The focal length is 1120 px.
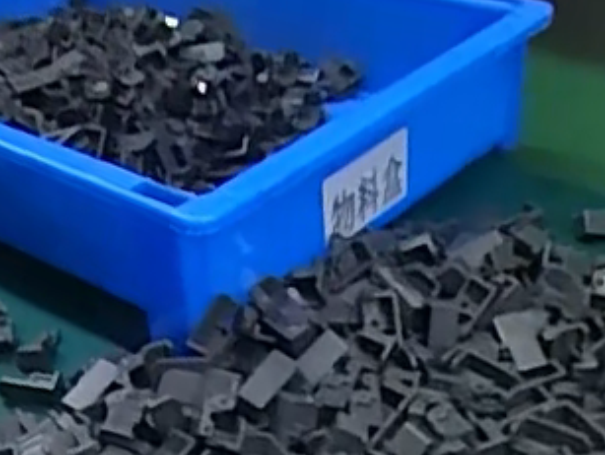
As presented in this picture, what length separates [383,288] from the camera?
0.380 m

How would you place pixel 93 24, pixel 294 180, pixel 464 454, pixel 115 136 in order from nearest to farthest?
pixel 464 454 < pixel 294 180 < pixel 115 136 < pixel 93 24

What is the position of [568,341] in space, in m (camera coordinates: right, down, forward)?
(0.083, 0.036, 0.359)

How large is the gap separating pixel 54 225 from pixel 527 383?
167mm

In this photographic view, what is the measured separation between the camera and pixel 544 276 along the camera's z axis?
0.382 m

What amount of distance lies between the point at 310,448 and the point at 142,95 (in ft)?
0.589

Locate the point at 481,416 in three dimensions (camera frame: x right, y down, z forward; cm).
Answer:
(5.4, 5.7, 34.5)

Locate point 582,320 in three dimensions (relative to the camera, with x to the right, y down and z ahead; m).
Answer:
(0.089, 0.030, 0.367)

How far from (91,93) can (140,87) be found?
0.067 feet

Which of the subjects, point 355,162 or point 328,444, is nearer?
point 328,444

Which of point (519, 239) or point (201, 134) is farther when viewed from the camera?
point (201, 134)

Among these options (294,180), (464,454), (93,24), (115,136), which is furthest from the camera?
(93,24)

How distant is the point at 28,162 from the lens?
372 mm

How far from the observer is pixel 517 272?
15.13 inches

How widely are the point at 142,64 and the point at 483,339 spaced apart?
7.16 inches

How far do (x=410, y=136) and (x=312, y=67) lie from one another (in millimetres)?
109

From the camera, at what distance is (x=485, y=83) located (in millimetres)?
424

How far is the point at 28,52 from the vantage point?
0.469 m

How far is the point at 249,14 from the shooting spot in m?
0.524

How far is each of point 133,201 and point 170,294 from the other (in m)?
0.039

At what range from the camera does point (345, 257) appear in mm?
394

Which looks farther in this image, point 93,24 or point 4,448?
point 93,24

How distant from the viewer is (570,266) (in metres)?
0.388
